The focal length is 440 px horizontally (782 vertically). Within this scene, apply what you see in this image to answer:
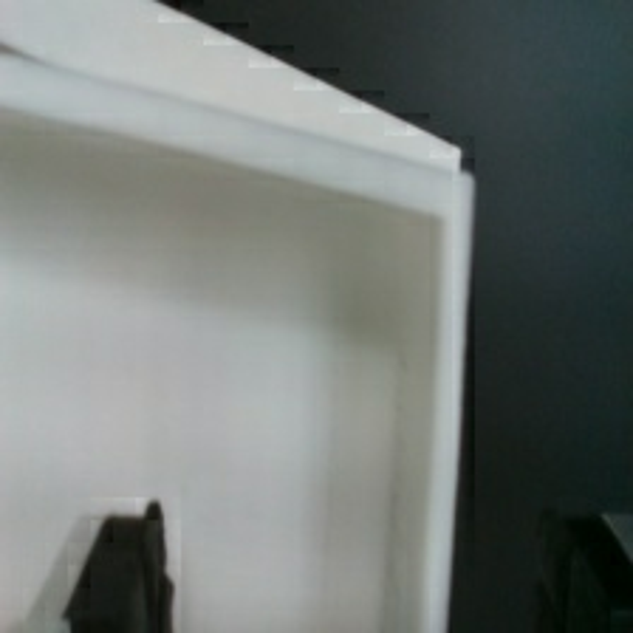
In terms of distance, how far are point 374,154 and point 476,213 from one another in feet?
0.20

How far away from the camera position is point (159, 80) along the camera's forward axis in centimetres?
15.2

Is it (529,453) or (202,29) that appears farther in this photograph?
(529,453)

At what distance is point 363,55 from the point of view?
0.19 m

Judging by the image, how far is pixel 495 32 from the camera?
0.19 meters

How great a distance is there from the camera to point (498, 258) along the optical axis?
0.20 metres

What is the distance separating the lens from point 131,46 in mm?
150

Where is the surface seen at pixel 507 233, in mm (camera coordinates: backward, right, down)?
(-195, 81, -19)

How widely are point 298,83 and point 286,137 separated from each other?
0.01 metres

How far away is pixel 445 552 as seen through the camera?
0.655 ft

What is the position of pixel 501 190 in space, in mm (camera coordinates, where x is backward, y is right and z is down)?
(-194, 78, -29)

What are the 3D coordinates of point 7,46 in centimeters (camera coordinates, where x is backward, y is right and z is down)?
(-14.8, -10.4, -5.0)

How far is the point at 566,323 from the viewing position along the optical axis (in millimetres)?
200

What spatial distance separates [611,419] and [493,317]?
63 mm

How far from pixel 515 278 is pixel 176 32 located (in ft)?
0.49

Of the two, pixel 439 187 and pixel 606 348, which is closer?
pixel 439 187

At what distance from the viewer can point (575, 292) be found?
19.9 cm

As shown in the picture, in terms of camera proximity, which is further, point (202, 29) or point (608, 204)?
point (608, 204)

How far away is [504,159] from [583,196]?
0.04 metres

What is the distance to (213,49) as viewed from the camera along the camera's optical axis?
6.00 inches
